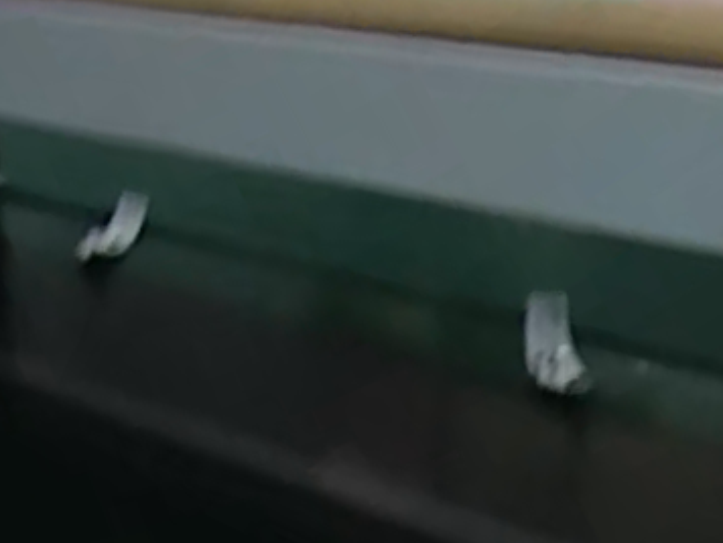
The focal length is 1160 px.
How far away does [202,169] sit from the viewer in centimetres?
150.1

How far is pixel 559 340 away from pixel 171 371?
893 millimetres

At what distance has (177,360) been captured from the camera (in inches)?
76.01

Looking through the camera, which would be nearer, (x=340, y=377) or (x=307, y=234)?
(x=307, y=234)

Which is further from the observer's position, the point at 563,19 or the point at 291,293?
the point at 291,293

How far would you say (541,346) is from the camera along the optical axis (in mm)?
1243

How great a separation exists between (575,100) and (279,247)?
52.52 inches

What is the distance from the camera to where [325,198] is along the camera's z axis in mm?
1506

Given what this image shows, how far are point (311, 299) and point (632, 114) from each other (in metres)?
1.437

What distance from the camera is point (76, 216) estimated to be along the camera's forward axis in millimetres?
1754

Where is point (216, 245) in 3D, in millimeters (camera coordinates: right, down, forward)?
(-207, -37, 1651)

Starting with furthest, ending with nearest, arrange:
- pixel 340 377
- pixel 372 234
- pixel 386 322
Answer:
pixel 340 377 → pixel 386 322 → pixel 372 234

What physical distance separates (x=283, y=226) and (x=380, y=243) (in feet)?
0.443

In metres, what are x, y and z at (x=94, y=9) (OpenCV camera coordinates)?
(-0.090, -0.089, 0.394)

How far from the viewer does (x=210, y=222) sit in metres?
1.605

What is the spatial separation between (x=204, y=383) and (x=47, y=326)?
10.99 inches

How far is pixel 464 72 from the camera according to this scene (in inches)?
12.33

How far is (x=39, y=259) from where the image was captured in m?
1.845

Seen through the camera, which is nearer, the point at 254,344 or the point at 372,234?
the point at 372,234

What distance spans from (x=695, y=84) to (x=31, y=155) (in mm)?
1492

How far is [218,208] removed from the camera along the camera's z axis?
1580mm

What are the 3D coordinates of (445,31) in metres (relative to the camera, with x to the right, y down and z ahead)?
(0.022, -0.063, 0.306)

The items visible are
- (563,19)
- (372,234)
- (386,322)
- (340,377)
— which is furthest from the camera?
(340,377)
